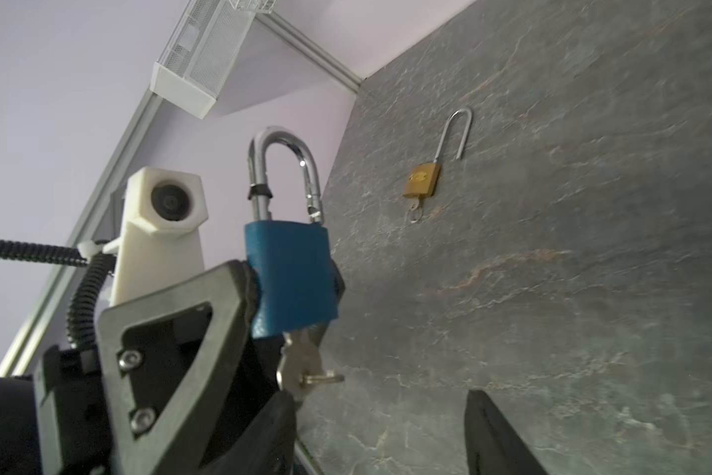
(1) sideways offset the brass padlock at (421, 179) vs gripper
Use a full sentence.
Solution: The left-right offset of the brass padlock at (421, 179) with respect to the end effector is 6.5 cm right.
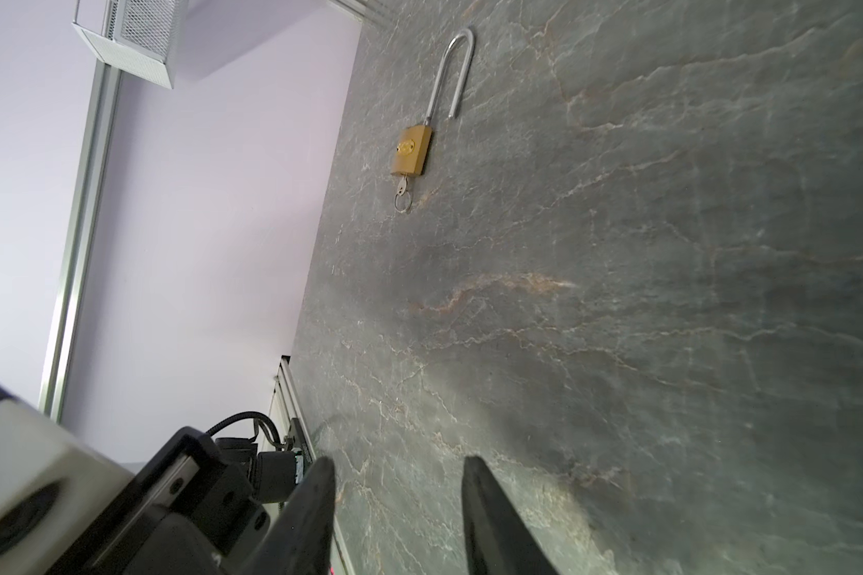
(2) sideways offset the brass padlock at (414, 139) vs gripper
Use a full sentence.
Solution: The left-right offset of the brass padlock at (414, 139) with respect to the end effector is 2.1 cm right.
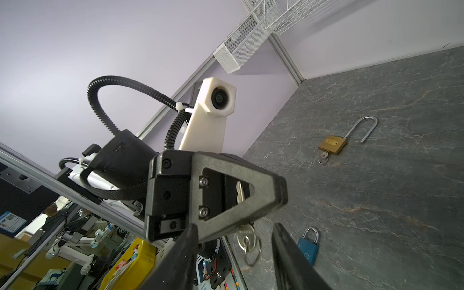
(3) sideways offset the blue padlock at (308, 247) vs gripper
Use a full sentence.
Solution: The left-right offset of the blue padlock at (308, 247) with respect to the end effector is 14.6 cm right.
